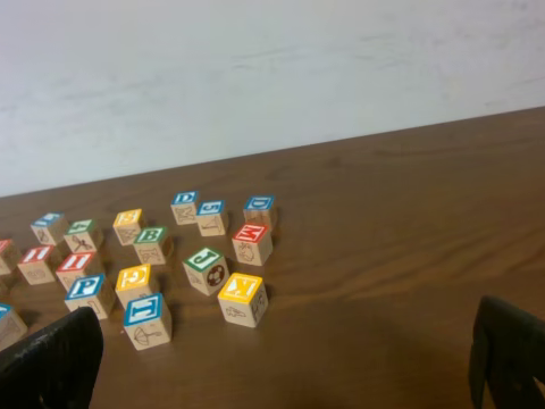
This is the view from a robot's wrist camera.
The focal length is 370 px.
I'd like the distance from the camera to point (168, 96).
roughly 56.9 cm

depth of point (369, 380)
roughly 25.2 cm

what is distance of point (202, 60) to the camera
roughly 54.6 cm

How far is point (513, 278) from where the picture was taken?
roughly 30.5 cm

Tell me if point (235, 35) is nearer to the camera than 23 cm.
no

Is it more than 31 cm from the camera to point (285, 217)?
yes

